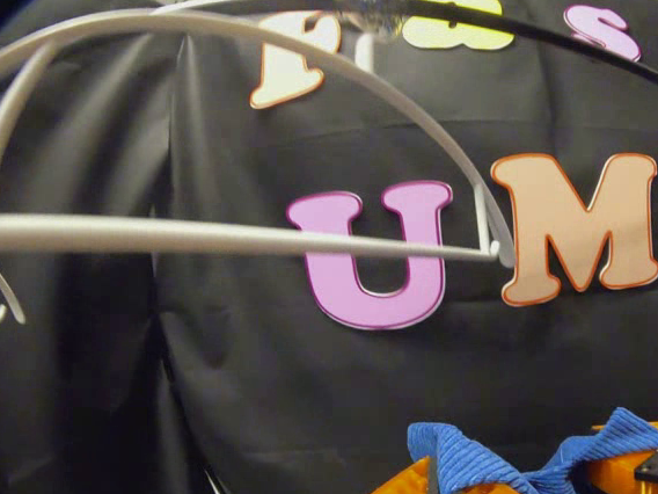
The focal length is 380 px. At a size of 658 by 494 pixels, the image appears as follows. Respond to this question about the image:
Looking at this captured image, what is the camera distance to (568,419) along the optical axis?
538 millimetres

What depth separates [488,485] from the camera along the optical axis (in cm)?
9.3

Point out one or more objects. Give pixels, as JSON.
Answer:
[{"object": "blue ribbed garment", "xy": [562, 489]}, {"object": "bare white hanger", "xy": [224, 235]}, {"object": "black rail", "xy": [594, 43]}]

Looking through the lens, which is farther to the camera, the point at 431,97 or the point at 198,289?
the point at 198,289

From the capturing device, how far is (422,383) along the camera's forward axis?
62.9cm

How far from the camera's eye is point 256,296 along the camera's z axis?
739mm

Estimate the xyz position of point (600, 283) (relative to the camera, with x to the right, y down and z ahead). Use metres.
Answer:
(0.487, 0.066, 0.536)

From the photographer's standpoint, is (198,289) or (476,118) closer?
(476,118)

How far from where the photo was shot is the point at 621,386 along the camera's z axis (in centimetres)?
50.9

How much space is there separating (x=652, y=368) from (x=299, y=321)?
734mm

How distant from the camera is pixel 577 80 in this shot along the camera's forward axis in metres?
0.540

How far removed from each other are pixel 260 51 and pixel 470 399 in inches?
38.59

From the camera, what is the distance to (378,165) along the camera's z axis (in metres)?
0.668

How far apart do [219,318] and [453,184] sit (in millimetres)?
561

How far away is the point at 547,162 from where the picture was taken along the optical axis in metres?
0.546

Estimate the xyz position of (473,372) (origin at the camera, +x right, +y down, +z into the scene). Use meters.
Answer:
(0.256, 0.263, 0.603)

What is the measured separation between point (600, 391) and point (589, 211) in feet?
1.340
